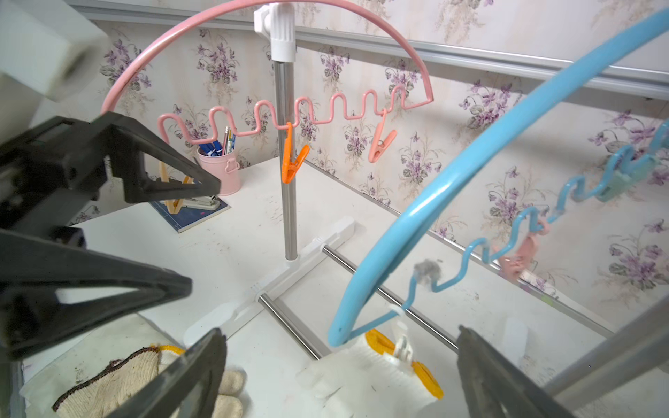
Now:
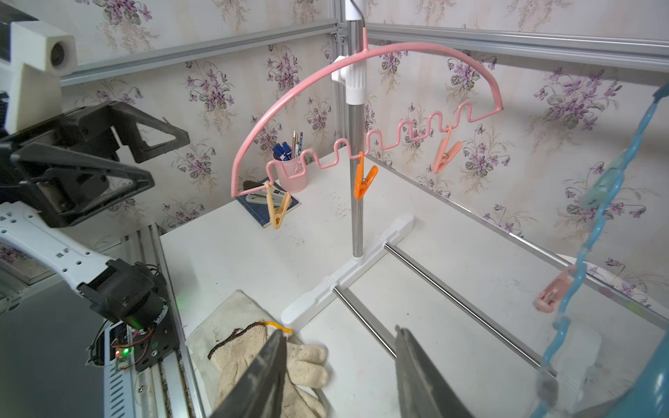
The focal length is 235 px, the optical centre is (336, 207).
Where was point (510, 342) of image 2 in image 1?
[450, 343]
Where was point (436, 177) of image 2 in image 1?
[377, 185]
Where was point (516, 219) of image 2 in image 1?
[449, 224]
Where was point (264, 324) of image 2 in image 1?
[158, 349]
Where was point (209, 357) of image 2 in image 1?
[55, 408]
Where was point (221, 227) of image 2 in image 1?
[119, 232]
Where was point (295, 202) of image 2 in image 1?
[223, 205]
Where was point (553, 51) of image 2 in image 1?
[473, 60]
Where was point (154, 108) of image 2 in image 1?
[25, 69]
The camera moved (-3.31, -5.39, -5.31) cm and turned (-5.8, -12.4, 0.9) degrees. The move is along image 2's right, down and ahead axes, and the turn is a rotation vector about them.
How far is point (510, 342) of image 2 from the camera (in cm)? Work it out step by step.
Match in image 1: (450, 343)
Lens distortion: small, but non-square pixels can throw off triangulation
Depth by eye ≈ 42.4 cm
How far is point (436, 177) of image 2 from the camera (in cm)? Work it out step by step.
Match in image 1: (377, 185)
Lens distortion: small
With the camera's turn undone = (377, 185) rotated by (5.8, 12.4, -0.9) degrees = (433, 157)
Disparity in y = 157 − 177 = -20 px
Pixels from centre = 157 − 207 = -50 px
Depth = (focal length × move down − pixels from centre × move ahead) / disparity = (235 × (-5.39) − (-50) × (-5.31)) / (-20) = (-1266.65 − 265.5) / (-20) = -1532.15 / (-20) = 76.6 cm
